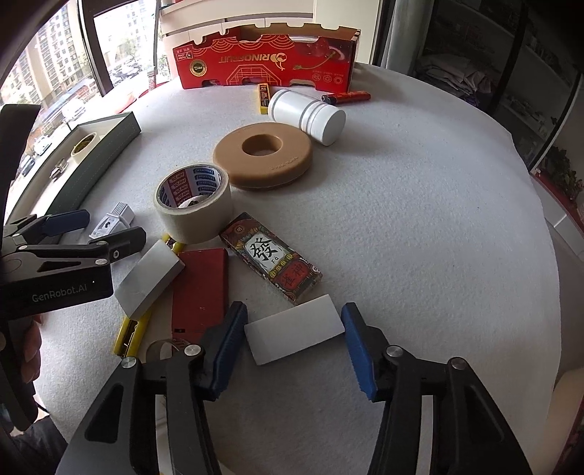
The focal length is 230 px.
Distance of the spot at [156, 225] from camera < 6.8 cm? no
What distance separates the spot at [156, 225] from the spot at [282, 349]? 13.0 cm
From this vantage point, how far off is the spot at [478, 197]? 17.4 cm
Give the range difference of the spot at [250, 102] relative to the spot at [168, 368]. 17.8 cm
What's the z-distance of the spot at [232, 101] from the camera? 24.5 cm
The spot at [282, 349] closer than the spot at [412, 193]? yes
